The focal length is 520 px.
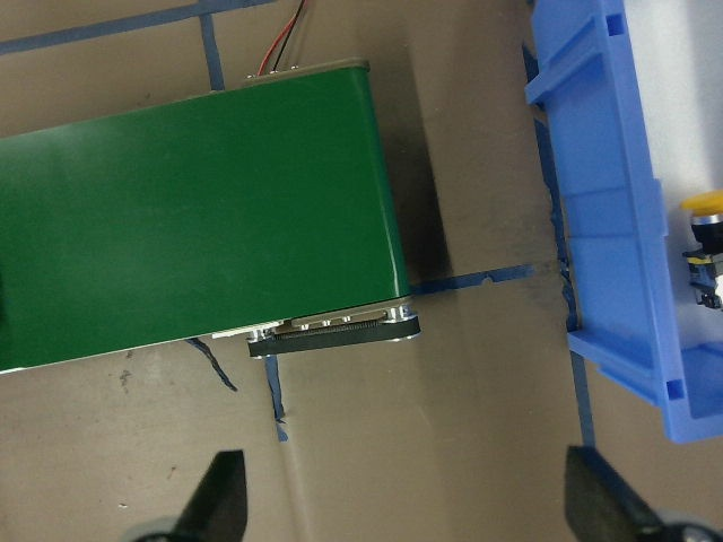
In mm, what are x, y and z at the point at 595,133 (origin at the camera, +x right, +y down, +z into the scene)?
(135, -79, 310)

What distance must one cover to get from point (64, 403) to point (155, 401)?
0.074 m

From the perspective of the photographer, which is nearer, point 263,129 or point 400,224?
point 263,129

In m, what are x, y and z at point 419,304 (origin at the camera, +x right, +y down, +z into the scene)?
(0.040, 0.029, 0.409)

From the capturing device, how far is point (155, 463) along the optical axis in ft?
1.387

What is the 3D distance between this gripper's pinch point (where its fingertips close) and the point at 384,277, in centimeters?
18.7

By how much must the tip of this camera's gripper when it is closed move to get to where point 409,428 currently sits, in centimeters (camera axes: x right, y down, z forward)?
(2.2, 6.9, 25.7)

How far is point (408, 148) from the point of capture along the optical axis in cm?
40.1

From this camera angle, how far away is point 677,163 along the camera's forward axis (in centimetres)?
36.9

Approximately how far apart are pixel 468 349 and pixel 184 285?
0.713 ft

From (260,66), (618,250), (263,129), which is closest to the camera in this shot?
(618,250)

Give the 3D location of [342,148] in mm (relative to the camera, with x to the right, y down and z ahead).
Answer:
(-16, -76, 335)

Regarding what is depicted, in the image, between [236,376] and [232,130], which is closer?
[232,130]

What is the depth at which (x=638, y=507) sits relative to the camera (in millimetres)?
112

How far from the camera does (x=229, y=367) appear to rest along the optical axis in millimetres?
416

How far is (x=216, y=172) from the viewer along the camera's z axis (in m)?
0.337

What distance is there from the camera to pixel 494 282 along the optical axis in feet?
1.337

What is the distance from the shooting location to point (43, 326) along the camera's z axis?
13.55 inches

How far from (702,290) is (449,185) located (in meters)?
0.192

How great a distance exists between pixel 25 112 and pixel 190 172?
17.6 centimetres

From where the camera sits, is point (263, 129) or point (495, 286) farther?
point (495, 286)

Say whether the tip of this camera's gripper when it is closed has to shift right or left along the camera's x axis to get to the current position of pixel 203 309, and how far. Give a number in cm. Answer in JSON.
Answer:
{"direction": "left", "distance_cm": 11.8}

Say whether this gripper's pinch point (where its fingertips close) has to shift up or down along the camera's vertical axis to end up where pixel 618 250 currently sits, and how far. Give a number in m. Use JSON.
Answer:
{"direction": "up", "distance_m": 0.070}

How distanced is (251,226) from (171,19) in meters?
0.188

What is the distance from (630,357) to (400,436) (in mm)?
188

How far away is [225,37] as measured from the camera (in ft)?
1.304

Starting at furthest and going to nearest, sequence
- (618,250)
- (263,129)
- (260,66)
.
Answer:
(260,66) > (263,129) > (618,250)
